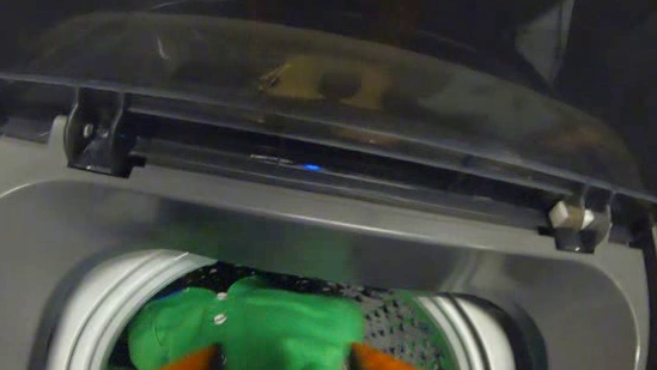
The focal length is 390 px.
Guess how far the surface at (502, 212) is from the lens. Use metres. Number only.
0.143
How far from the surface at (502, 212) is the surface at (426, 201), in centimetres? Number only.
3.3
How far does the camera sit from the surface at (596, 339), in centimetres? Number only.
13.1
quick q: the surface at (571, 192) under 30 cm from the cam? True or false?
true
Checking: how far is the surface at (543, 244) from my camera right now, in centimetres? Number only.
13.6
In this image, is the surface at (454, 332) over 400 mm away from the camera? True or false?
false
